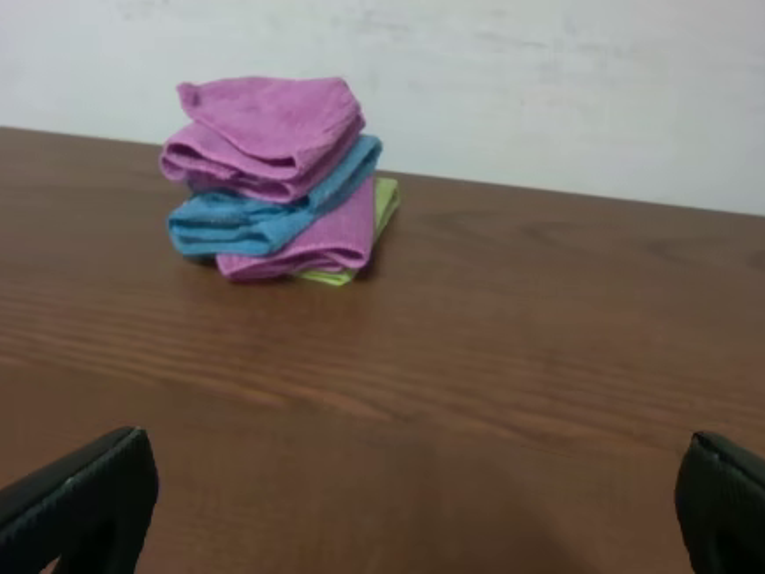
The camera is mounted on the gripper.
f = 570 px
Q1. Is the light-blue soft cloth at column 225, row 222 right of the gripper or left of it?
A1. left

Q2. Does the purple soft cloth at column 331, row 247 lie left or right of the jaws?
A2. left

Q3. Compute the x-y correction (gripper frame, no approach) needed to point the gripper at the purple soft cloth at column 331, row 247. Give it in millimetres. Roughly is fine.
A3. left: 57 mm / down: 101 mm

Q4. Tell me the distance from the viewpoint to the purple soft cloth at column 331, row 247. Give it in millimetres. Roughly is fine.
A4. approx. 408 mm

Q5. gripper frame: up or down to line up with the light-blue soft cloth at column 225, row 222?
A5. down

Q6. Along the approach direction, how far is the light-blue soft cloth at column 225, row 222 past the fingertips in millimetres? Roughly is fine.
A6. approx. 304 mm

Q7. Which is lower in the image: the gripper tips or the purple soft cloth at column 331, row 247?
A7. the gripper tips

